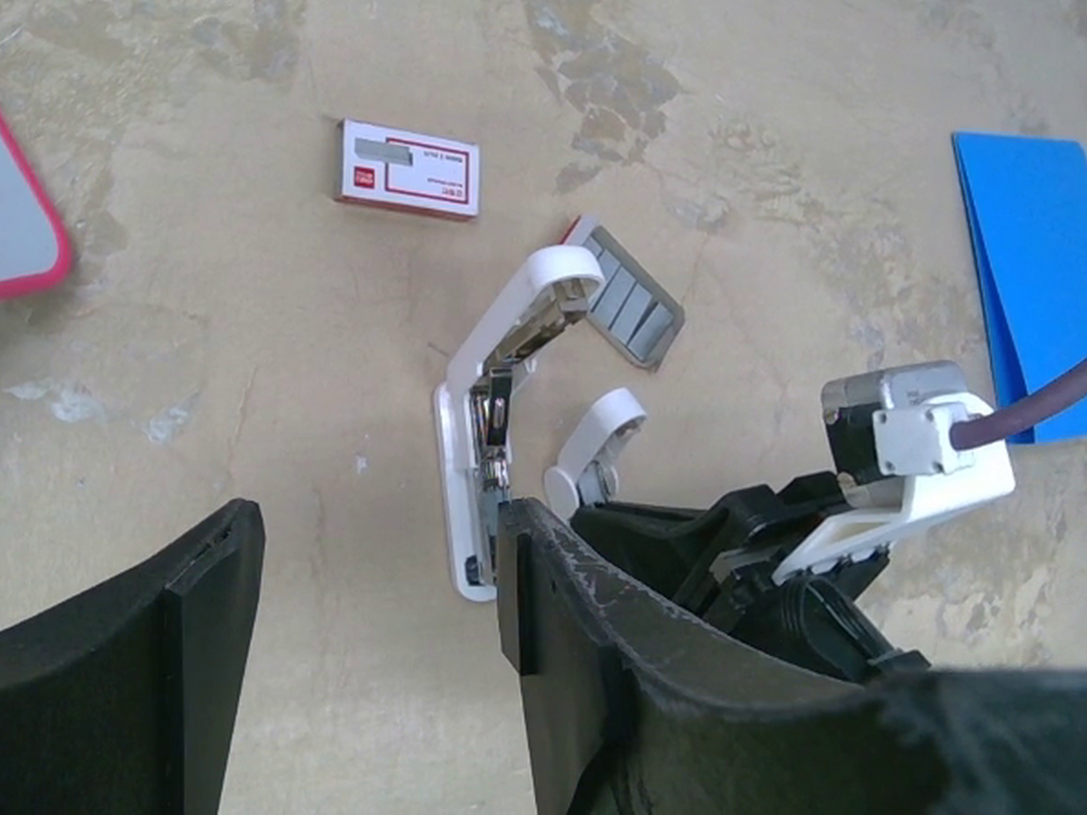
Jaw opening for the red-and-white box (millimeters)? Answer in JSON. Answer: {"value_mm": 38}
Could you tell me how far apart the blue sheet at pixel (1049, 276) and the red-and-white box at pixel (410, 170) really are (millimeters)? Answer in JSON. Answer: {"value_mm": 504}
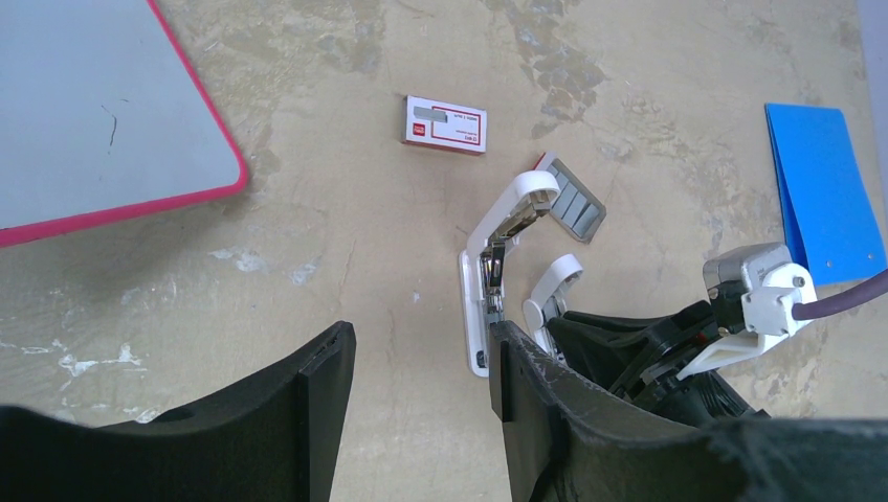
Could you tell me how far apart the blue sheet at pixel (830, 229) and the red-and-white box at pixel (445, 126) really are (millimeters)? Answer in JSON. Answer: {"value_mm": 509}
